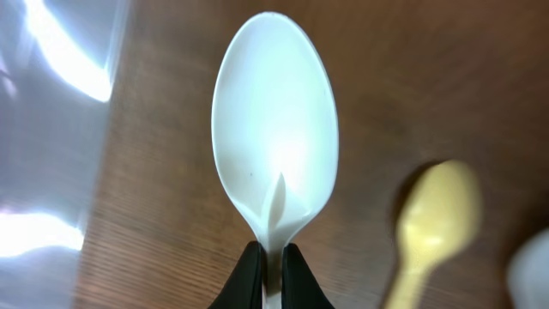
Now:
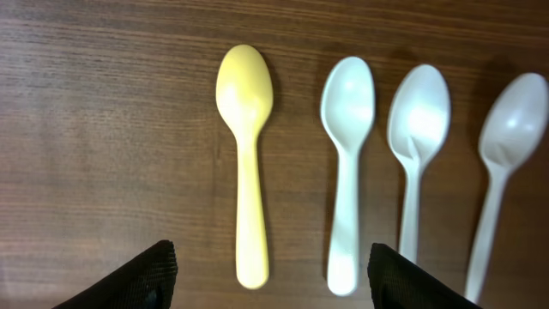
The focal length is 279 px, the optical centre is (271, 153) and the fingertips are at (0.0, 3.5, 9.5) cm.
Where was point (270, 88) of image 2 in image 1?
[467, 218]
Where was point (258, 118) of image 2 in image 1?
[443, 246]
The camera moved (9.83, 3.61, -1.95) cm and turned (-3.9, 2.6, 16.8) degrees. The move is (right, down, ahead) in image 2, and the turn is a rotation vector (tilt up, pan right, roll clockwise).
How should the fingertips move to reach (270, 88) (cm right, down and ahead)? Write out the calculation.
In image 1: (467, 218)
Lens distortion: small
Without the rotation = (467, 218) rotated by (3.9, -2.6, -16.8) degrees = (455, 142)
Parallax in x = 455 - 270 = 185 px
Pixels from centre = 455 - 271 = 184 px
Depth = (focal length * move right - pixels from centre * move ahead) / parallax = (279 * 9.83 - 184 * (-1.95)) / 185 = (2742.57 - (-358.8)) / 185 = 3101.37 / 185 = 16.8 cm
Right of the camera = (x - centre x) * depth / focal length = (270 - 271) * 16.8 / 279 = -0.1 cm
Down from the camera = (y - centre y) * depth / focal length = (88 - 153) * 16.8 / 279 = -3.9 cm
Offset = (right, down, depth) - fingertips = (-0.1, -3.9, 16.8) - (0.0, 3.5, 9.5) = (-0.1, -7.4, 7.3) cm
Between the fingers? no
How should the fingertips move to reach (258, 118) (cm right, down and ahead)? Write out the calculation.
In image 1: (443, 246)
Lens distortion: small
Without the rotation = (443, 246) rotated by (3.9, -2.6, -16.8) degrees = (440, 174)
Parallax in x = 440 - 258 = 182 px
Pixels from centre = 440 - 271 = 169 px
Depth = (focal length * move right - pixels from centre * move ahead) / parallax = (279 * 9.83 - 169 * (-1.95)) / 182 = (2742.57 - (-329.55)) / 182 = 3072.12 / 182 = 16.9 cm
Right of the camera = (x - centre x) * depth / focal length = (258 - 271) * 16.9 / 279 = -0.8 cm
Down from the camera = (y - centre y) * depth / focal length = (118 - 153) * 16.9 / 279 = -2.1 cm
Offset = (right, down, depth) - fingertips = (-0.8, -2.1, 16.9) - (0.0, 3.5, 9.5) = (-0.8, -5.6, 7.4) cm
Between the fingers? no
